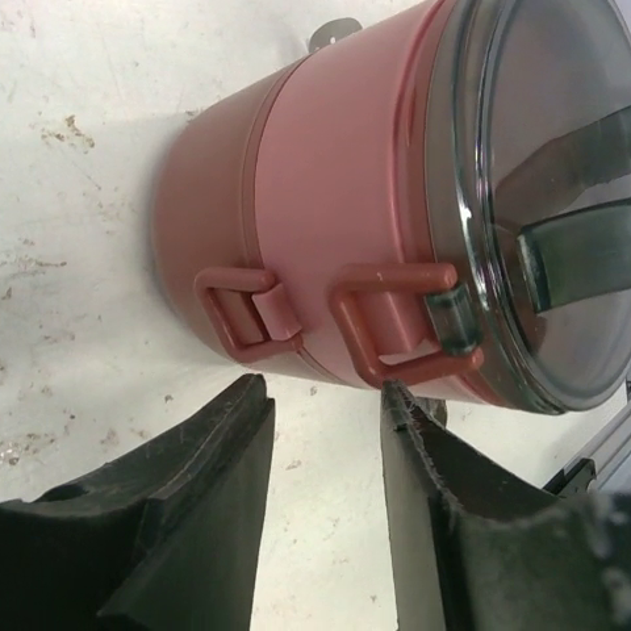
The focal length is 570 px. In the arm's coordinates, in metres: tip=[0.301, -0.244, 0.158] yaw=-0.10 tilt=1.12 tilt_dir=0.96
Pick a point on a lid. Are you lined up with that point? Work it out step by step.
Lid: at (564, 226)
Going straight down, the gripper lands at: (98, 364)
Gap right in the picture ≈ 0.035 m
Gap up in the picture ≈ 0.040 m
Picture right, in the arm's axes = (cos(yaw), sin(yaw)) = (cos(-0.10), sin(-0.10)) = (0.995, -0.100)
Picture up, in the arm's axes = (-sin(yaw), cos(yaw)) = (0.100, 0.995)
Move = gap right × picture right + gap up × picture up = 0.035 × (0.995, -0.100) + 0.040 × (0.100, 0.995) = (0.039, 0.036) m
Goal = tip + move = (0.301, -0.244) + (0.039, 0.036) = (0.340, -0.208) m
Length of the move = √(0.039² + 0.036²) = 0.053 m
Lined up (within 0.02 m)? 0.053 ≥ 0.02, so no
